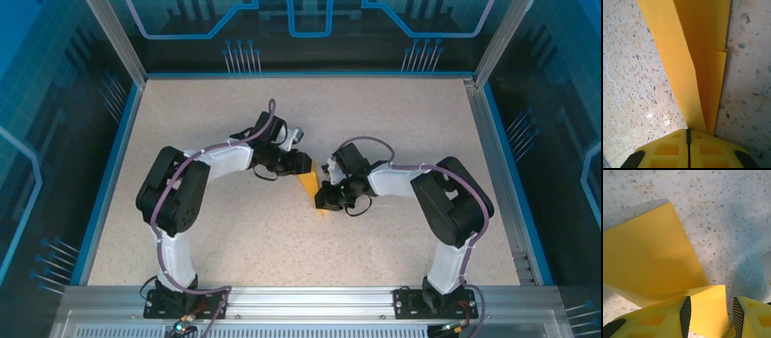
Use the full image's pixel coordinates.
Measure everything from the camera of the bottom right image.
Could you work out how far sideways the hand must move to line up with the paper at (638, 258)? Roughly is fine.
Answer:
Left by 52 mm.
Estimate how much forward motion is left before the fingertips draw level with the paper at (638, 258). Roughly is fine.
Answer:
Roughly 25 mm.
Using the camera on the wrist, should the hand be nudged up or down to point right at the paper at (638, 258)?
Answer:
Up.
